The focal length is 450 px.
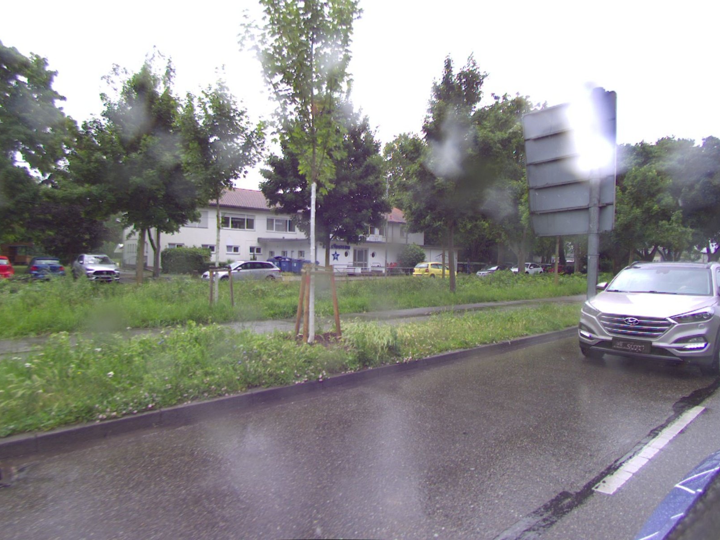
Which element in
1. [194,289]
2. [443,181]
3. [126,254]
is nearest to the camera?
[194,289]

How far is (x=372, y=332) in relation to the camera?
7.37 meters

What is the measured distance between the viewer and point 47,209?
28.7 meters

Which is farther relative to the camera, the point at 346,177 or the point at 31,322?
the point at 346,177

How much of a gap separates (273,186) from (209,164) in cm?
1114

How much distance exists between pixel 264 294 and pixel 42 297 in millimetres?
5578

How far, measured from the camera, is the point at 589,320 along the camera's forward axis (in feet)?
24.8

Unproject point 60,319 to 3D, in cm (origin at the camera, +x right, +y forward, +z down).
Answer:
(-595, 853, 95)

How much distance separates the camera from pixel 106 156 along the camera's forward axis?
1585cm

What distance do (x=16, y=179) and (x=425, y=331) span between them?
103 ft

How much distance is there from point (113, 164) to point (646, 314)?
651 inches

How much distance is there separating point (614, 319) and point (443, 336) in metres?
2.60

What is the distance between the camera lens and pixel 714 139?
42.2 m

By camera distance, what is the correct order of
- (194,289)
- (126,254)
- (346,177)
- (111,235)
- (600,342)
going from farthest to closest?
(126,254) > (111,235) > (346,177) > (194,289) > (600,342)

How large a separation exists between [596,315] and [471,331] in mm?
2118

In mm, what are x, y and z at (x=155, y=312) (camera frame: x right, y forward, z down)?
(-4626, 9812, 926)

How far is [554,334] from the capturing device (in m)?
10.3

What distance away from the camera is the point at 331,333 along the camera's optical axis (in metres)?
7.47

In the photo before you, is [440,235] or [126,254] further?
[126,254]

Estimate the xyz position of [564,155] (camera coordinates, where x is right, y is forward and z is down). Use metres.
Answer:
(6.87, 15.51, -3.72)

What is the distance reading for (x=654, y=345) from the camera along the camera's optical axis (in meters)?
6.74

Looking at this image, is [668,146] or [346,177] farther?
[668,146]

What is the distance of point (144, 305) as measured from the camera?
10.0m
